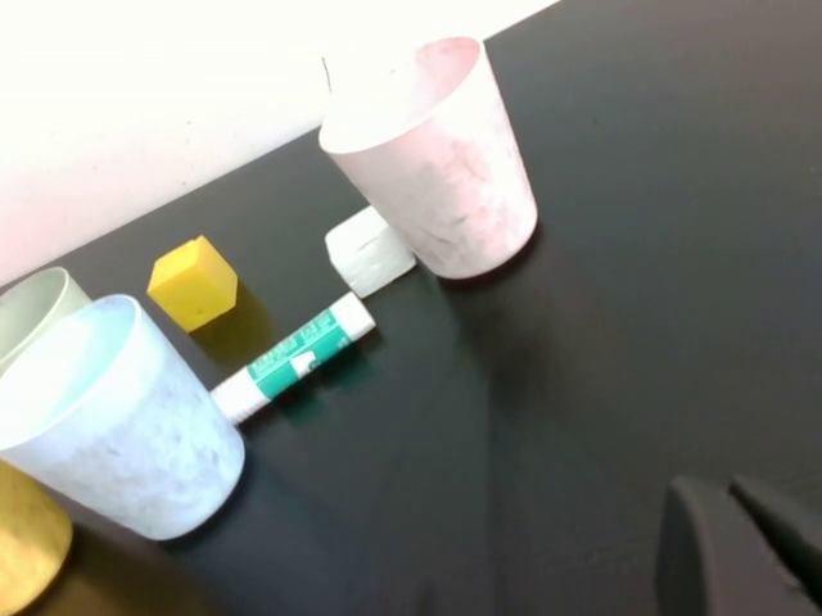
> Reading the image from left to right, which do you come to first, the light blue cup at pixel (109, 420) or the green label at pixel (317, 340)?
the light blue cup
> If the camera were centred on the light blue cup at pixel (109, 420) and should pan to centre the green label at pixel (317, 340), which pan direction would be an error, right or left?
left
